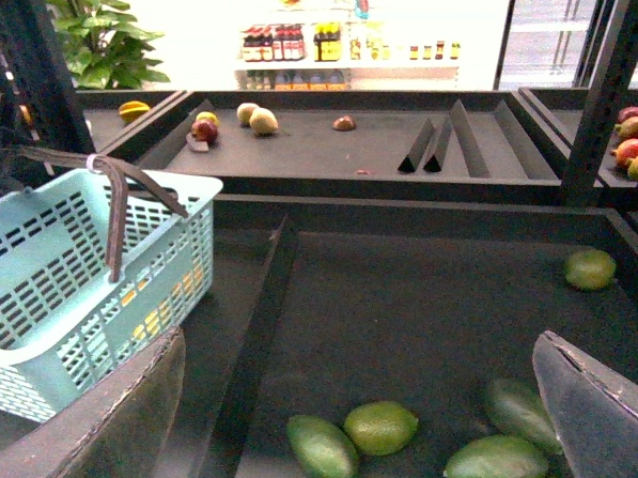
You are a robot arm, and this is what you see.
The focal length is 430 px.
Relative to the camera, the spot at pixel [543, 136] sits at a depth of 105.8 cm.
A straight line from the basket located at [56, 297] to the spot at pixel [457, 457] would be 63.7 cm long.
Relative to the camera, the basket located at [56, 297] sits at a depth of 68.5 cm.
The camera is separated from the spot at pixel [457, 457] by 43.9 cm.
